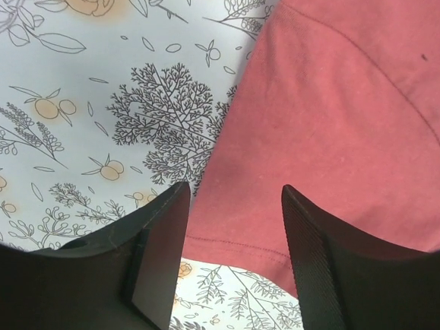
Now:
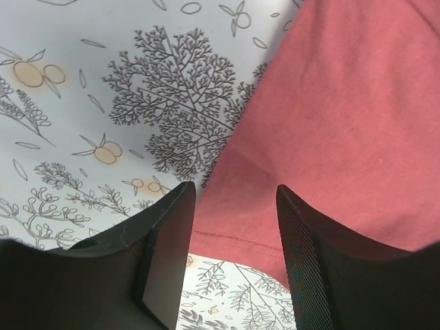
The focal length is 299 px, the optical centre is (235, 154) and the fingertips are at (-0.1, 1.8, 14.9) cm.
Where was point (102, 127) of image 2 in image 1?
[107, 148]
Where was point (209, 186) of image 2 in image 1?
[200, 193]
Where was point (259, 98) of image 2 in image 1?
[234, 113]
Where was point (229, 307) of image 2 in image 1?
[230, 315]
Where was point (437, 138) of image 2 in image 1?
[385, 136]
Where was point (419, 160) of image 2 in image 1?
[375, 156]
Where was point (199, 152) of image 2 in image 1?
[189, 164]
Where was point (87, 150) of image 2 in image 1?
[94, 169]
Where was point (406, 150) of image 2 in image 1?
[361, 148]
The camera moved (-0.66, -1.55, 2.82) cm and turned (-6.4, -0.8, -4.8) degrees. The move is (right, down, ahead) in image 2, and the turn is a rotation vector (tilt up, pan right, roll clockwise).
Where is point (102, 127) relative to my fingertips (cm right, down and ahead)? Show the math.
Same point in image 1: (107, 148)
Lens distortion: small
With the camera's turn undone = (107, 148) rotated by (6.4, 0.8, 4.8) degrees = (113, 104)
Disparity in y = 104 - 127 = -23 px
Pixels from centre = 104 - 154 = -50 px
Depth = (focal length * move down - pixels from centre * move ahead) / disparity = (299 * (-1.55) - (-50) * 2.82) / (-23) = (-463.45 - (-141)) / (-23) = -322.45 / (-23) = 14.0 cm
Right of the camera = (x - centre x) * depth / focal length = (102 - 235) * 14.0 / 299 = -6.2 cm
Down from the camera = (y - centre y) * depth / focal length = (127 - 154) * 14.0 / 299 = -1.3 cm
Offset = (right, down, depth) - fingertips = (-6.2, -1.3, 14.0) - (-0.1, 1.8, 14.9) = (-6.1, -3.1, -0.9) cm
Between the fingers? no
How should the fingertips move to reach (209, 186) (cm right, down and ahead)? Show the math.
Same point in image 1: (200, 193)
Lens distortion: small
With the camera's turn undone = (200, 193) rotated by (6.4, 0.8, 4.8) degrees = (203, 157)
Disparity in y = 157 - 186 = -29 px
Pixels from centre = 157 - 154 = 3 px
Depth = (focal length * move down - pixels from centre * move ahead) / disparity = (299 * (-1.55) - 3 * 2.82) / (-29) = (-463.45 - 8.46) / (-29) = -471.91 / (-29) = 16.3 cm
Right of the camera = (x - centre x) * depth / focal length = (209 - 235) * 16.3 / 299 = -1.4 cm
Down from the camera = (y - centre y) * depth / focal length = (186 - 154) * 16.3 / 299 = 1.7 cm
Offset = (right, down, depth) - fingertips = (-1.4, 1.7, 16.3) - (-0.1, 1.8, 14.9) = (-1.3, -0.1, 1.4) cm
Between the fingers? maybe
